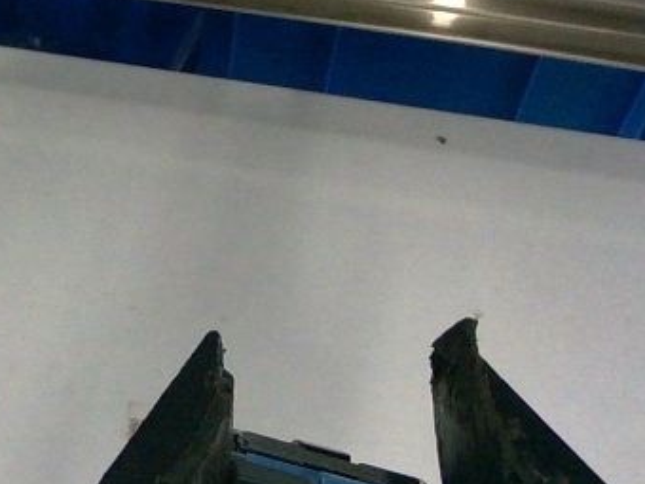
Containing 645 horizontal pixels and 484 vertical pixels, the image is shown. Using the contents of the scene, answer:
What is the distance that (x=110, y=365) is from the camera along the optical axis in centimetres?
34.0

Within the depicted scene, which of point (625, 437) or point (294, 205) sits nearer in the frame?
point (625, 437)

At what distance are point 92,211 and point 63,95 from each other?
96 mm

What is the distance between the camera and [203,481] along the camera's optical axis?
0.076m

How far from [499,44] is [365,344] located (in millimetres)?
163

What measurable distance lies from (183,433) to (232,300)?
292 mm

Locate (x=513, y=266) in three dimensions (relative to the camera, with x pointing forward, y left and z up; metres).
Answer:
(0.400, -0.097, -0.012)

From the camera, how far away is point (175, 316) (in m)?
0.359

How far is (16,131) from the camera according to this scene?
424 mm

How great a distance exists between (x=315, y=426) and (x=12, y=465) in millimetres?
126

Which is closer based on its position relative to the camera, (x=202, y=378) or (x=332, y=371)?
(x=202, y=378)

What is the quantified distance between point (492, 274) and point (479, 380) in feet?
1.040

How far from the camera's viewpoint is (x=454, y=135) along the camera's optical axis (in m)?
0.454

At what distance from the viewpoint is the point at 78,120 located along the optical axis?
43.3 centimetres

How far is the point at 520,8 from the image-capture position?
14.68 inches

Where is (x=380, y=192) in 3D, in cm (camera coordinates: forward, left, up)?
(42.2, -3.1, 2.8)

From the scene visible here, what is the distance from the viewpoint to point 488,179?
437 mm

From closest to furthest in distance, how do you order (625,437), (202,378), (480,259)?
(202,378) → (625,437) → (480,259)

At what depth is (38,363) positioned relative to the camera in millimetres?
336

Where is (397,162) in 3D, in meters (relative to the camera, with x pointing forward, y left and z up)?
(0.436, -0.042, 0.046)

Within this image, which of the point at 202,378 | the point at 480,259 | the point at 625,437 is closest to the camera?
the point at 202,378

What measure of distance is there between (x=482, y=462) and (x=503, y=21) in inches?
13.27
